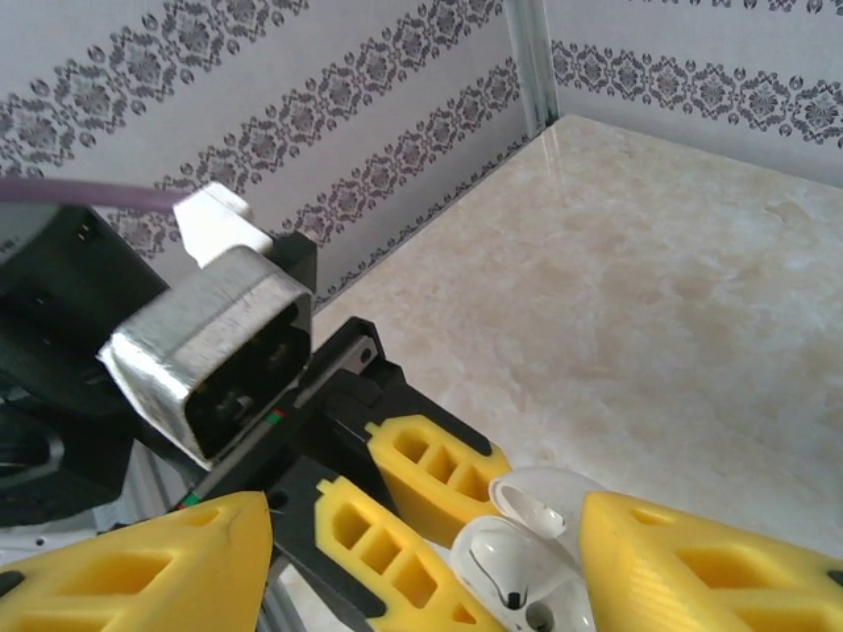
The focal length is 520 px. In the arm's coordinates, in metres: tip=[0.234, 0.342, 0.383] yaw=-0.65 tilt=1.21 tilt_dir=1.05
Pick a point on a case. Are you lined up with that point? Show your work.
Case: at (527, 586)
Going straight down, the gripper lands at: (491, 591)
Gap right in the image ≈ 0.009 m
Gap up in the image ≈ 0.001 m
Image right, in the arm's axes = (cos(yaw), sin(yaw)) = (cos(-0.65), sin(-0.65)) = (0.796, -0.605)
Image up, in the arm's axes = (-sin(yaw), cos(yaw)) = (0.605, 0.796)
Move = gap right * image right + gap up * image up = 0.009 * (0.796, -0.605) + 0.001 * (0.605, 0.796) = (0.008, -0.005) m
Target = tip + move = (0.234, 0.342) + (0.008, -0.005) = (0.242, 0.337) m
Length of the move = sqrt(0.008^2 + (-0.005)^2) = 0.009 m
Lined up (within 0.02 m)? 0.009 < 0.02, so yes
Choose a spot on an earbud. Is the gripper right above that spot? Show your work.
Earbud: at (501, 566)
Going straight down, the gripper lands at: (491, 591)
Gap right in the image ≈ 0.004 m
Gap up in the image ≈ 0.005 m
Image right, in the arm's axes = (cos(yaw), sin(yaw)) = (cos(-0.65), sin(-0.65)) = (0.796, -0.605)
Image up, in the arm's axes = (-sin(yaw), cos(yaw)) = (0.605, 0.796)
Move = gap right * image right + gap up * image up = 0.004 * (0.796, -0.605) + 0.005 * (0.605, 0.796) = (0.006, 0.002) m
Target = tip + move = (0.234, 0.342) + (0.006, 0.002) = (0.240, 0.344) m
Length of the move = sqrt(0.006^2 + 0.002^2) = 0.006 m
Lined up (within 0.02 m)? 0.006 < 0.02, so yes
